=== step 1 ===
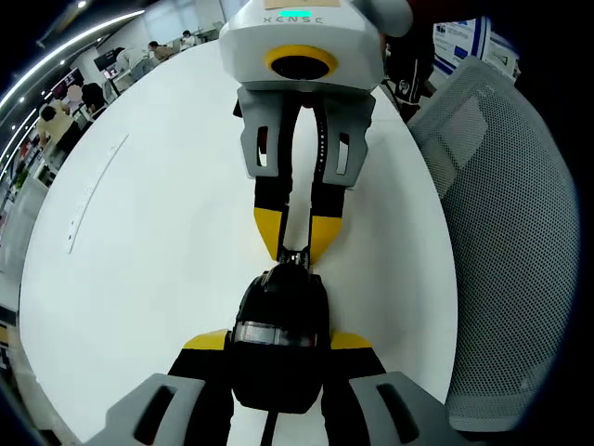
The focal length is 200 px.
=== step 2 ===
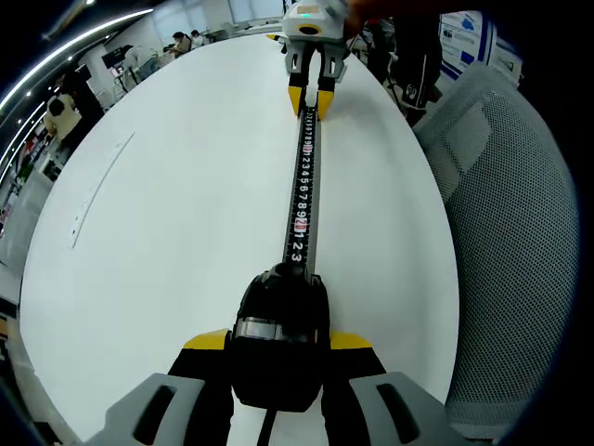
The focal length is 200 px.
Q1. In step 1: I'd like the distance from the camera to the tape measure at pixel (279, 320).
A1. 7.8 centimetres.

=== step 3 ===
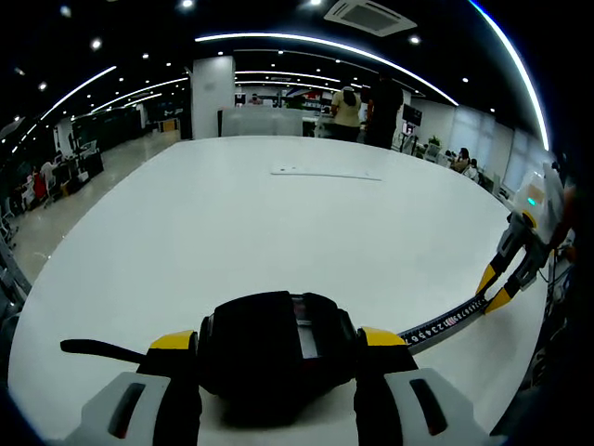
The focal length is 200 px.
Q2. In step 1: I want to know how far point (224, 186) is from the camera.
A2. Its depth is about 21.5 centimetres.

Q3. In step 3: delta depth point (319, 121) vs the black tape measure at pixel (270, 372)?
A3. About 305.3 centimetres.

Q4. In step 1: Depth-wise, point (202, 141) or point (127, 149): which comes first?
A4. Going with point (202, 141).

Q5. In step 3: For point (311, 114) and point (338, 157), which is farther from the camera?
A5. That's point (311, 114).

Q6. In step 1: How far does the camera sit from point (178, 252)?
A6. It's 18.6 centimetres away.

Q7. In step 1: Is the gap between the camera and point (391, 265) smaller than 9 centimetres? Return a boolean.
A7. false

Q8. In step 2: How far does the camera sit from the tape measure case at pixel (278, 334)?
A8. The camera is 7.6 centimetres from the tape measure case at pixel (278, 334).

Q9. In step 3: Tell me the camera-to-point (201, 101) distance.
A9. Point (201, 101) sits about 458.4 centimetres away.

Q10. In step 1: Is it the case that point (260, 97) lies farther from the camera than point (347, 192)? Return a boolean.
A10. false

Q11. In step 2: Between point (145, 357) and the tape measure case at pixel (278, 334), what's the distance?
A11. Roughly 18.7 centimetres in a straight line.

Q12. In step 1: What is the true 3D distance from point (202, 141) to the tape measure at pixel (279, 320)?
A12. approx 28.3 centimetres

